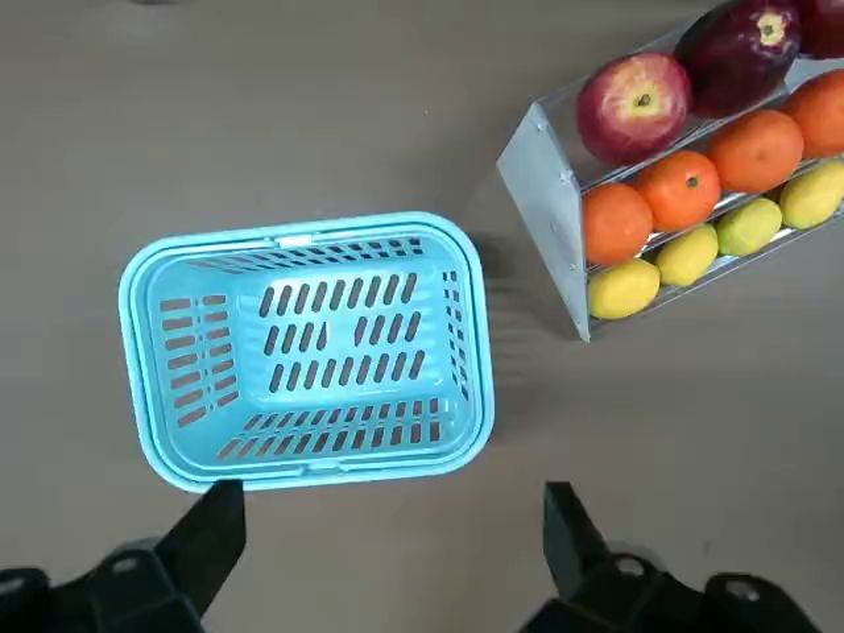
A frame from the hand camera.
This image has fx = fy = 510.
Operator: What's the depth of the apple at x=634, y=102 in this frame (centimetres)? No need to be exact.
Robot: 35
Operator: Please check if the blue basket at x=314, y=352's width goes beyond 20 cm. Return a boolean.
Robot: True
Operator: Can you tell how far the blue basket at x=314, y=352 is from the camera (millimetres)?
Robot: 630
